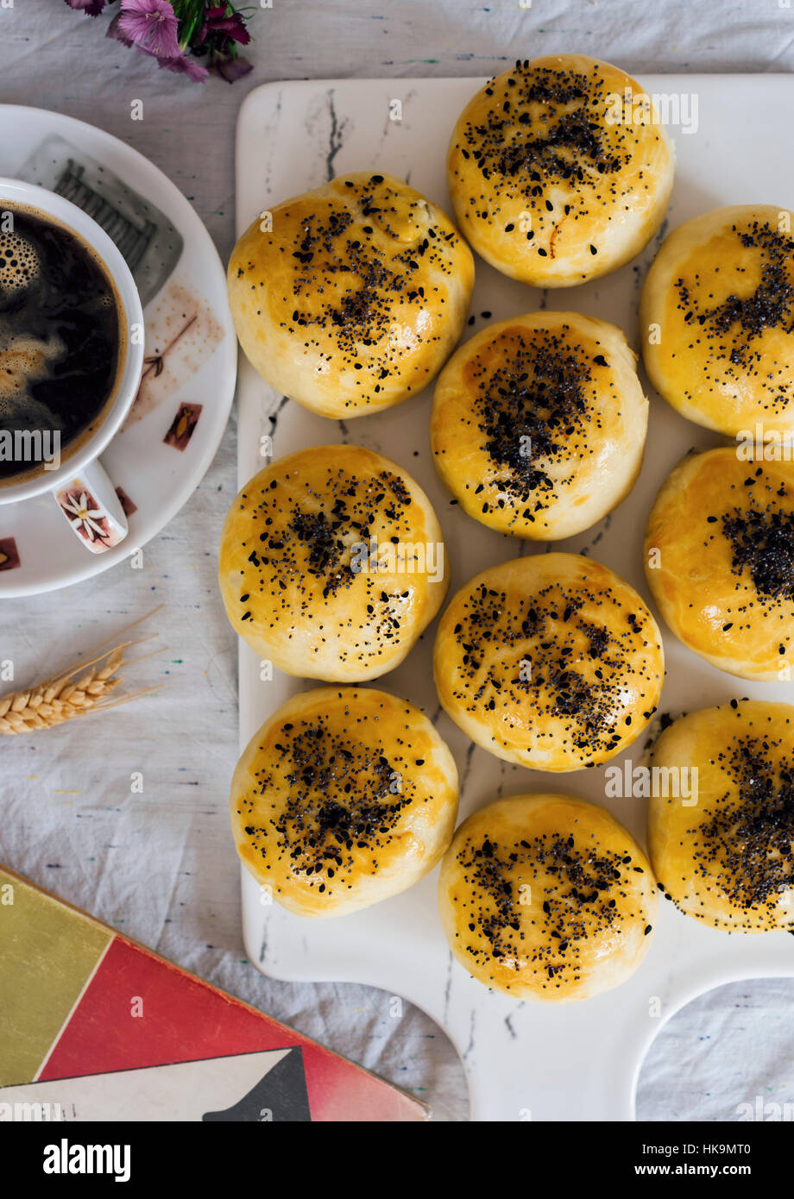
Judging by the image, how wide do you think the baked bun at [351, 294] is? (in cm) A rough figure will do. Number only. 7
Estimate depth: the baked bun at [351, 294]. (in cm) A rough figure will do. Number only. 31
